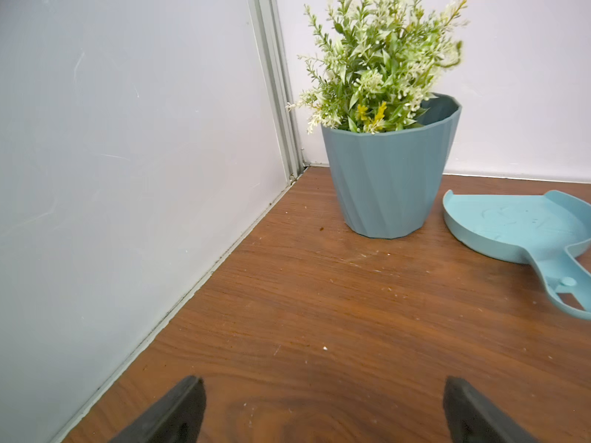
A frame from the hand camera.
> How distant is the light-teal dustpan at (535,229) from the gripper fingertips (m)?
0.294 metres
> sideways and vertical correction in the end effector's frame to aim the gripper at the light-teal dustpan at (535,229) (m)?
0.232 metres right, 0.026 metres down
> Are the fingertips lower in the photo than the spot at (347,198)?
yes
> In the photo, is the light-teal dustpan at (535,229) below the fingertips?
no
